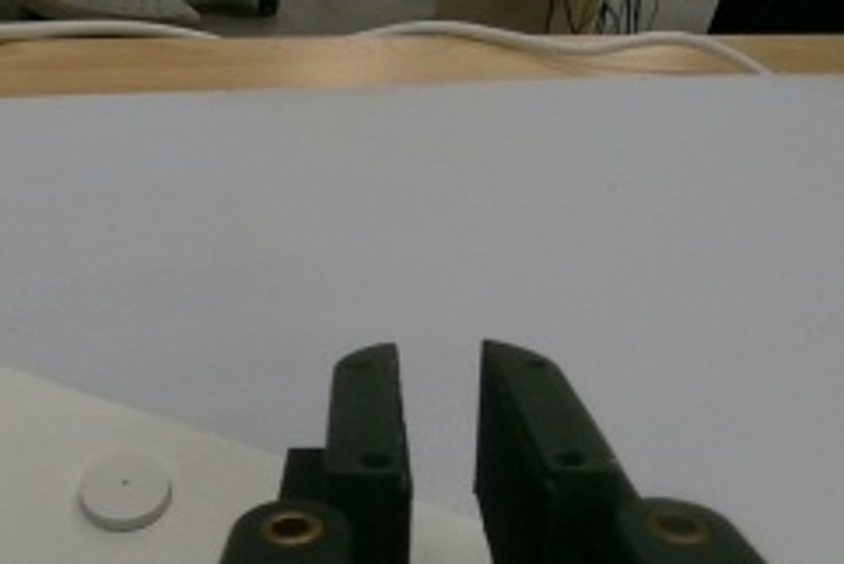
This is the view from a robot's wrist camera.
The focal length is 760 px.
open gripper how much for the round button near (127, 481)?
roughly 1.4 cm
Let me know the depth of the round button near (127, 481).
roughly 12.3 cm
